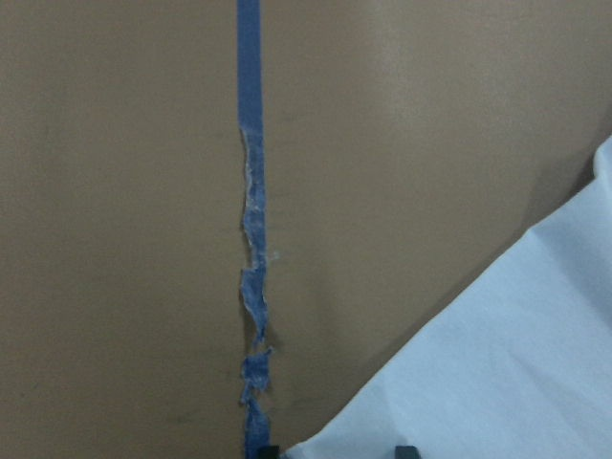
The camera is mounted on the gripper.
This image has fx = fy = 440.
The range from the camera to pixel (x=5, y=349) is 15.7 cm.
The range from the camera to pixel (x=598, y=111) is 19.6 cm.
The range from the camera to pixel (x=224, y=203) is 17.5 cm.
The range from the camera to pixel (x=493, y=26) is 20.1 cm.
